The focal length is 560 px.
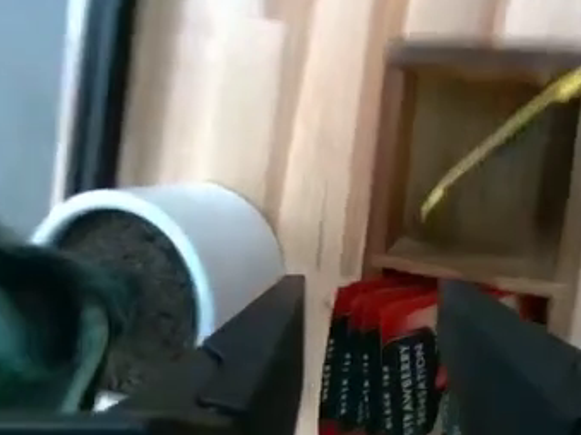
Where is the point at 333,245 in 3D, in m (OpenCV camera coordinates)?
(0.021, 0.014, 0.271)

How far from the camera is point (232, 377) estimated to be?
6.7 centimetres

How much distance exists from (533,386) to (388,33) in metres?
0.213

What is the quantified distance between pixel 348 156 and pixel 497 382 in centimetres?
19.5

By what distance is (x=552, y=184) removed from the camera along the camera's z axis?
225 millimetres

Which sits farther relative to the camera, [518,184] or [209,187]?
[209,187]

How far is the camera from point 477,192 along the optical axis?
237 mm

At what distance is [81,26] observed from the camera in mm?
291

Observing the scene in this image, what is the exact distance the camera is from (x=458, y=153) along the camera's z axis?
0.779ft

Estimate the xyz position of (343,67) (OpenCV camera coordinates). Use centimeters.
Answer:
(2.5, -7.1, 25.9)

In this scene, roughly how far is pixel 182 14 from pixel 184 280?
0.144m

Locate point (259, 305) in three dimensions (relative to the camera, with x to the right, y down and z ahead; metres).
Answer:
(-0.005, 0.014, 0.090)

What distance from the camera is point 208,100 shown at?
28.7cm

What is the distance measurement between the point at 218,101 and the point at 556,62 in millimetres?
161

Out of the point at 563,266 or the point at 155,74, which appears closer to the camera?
the point at 563,266

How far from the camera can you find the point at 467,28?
23.6 cm

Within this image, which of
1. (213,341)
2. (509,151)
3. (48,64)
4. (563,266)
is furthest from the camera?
(48,64)

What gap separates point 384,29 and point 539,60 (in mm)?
78

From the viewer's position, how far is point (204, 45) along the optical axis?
0.284 meters

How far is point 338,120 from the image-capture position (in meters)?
0.263

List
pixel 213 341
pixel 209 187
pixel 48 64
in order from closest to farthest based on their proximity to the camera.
pixel 213 341, pixel 209 187, pixel 48 64

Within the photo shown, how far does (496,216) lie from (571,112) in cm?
5.3
